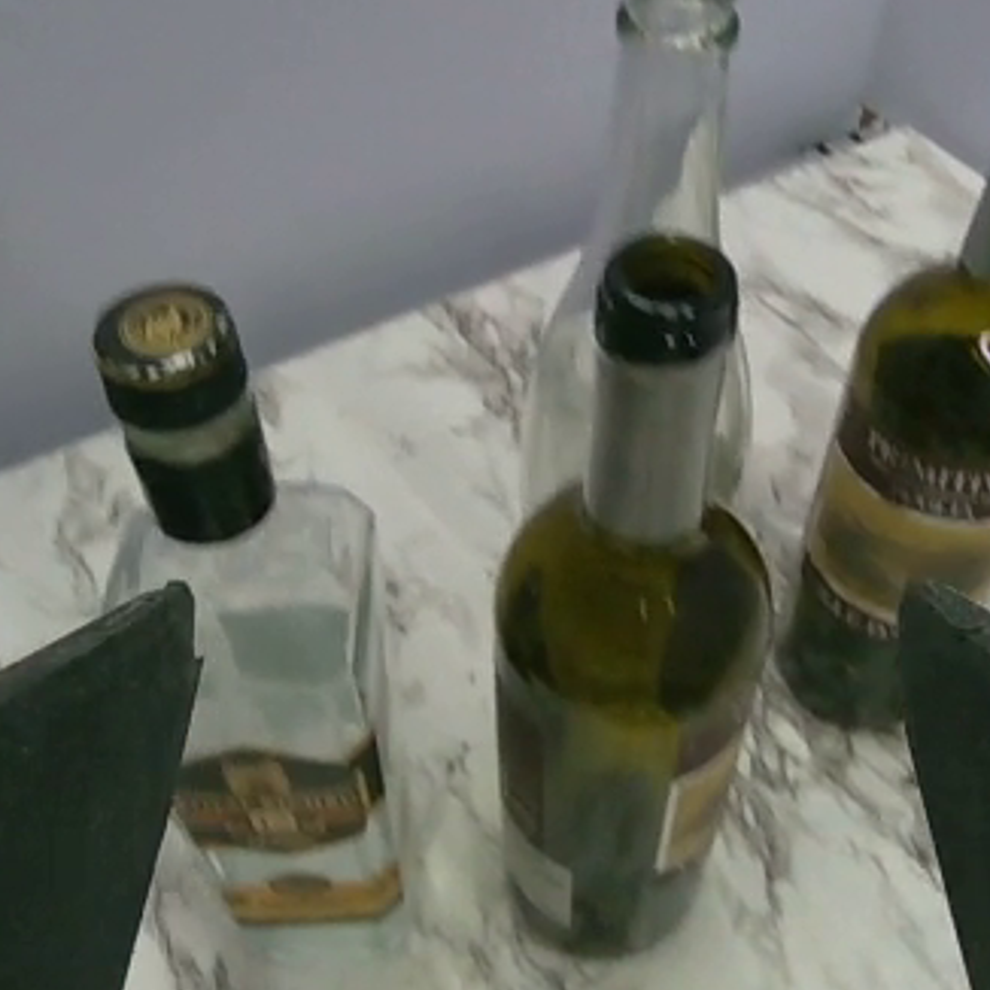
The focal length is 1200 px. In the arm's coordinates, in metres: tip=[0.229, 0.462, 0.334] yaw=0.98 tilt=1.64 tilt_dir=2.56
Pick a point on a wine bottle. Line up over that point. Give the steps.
Wine bottle: at (630, 605)
Going straight down, the gripper lands: below the image
Error right in the image ≈ 0.019 m
Error up in the image ≈ 0.084 m
Image right, in the arm's axes = (cos(yaw), sin(yaw)) = (cos(0.98), sin(0.98)) = (0.557, 0.830)
Image up, in the arm's axes = (-sin(yaw), cos(yaw)) = (-0.830, 0.557)
Move = error right × image right + error up × image up = 0.019 × (0.557, 0.830) + 0.084 × (-0.830, 0.557) = (-0.059, 0.063) m
Target = tip + move = (0.229, 0.462) + (-0.059, 0.063) = (0.170, 0.525) m
Length of the move = √((-0.059)² + 0.063²) = 0.086 m
Lined up before the move (within 0.02 m)? 0.086 ≥ 0.02, so no
